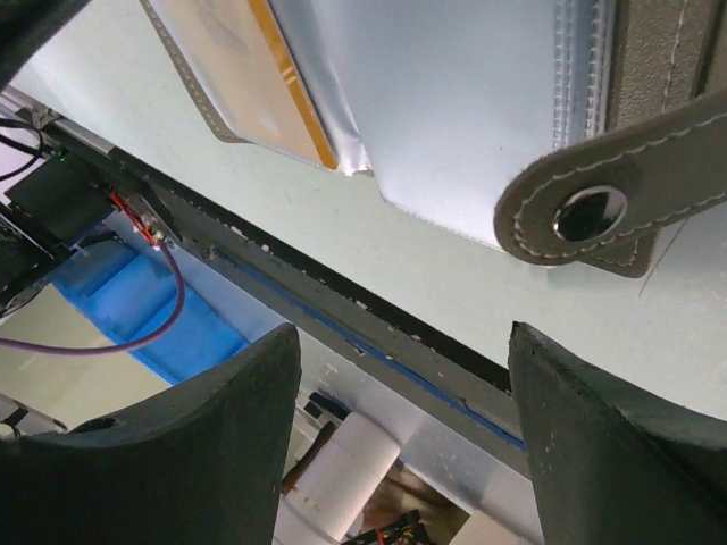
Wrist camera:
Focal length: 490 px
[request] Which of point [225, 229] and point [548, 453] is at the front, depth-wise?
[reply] point [548, 453]
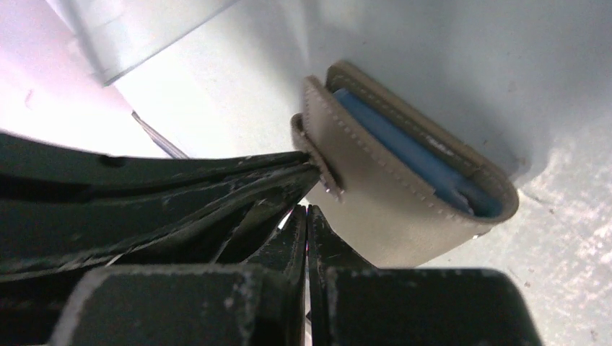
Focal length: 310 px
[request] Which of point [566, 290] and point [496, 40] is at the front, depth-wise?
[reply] point [496, 40]
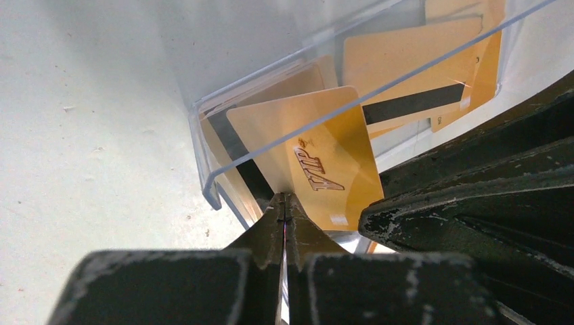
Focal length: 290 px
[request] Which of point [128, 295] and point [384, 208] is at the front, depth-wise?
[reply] point [128, 295]
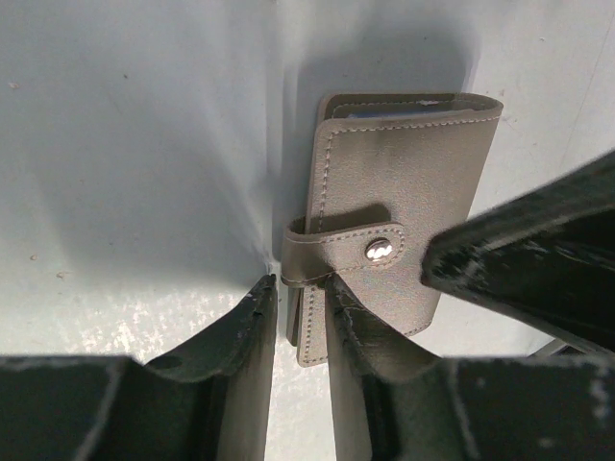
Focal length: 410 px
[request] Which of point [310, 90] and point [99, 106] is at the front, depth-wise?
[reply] point [99, 106]
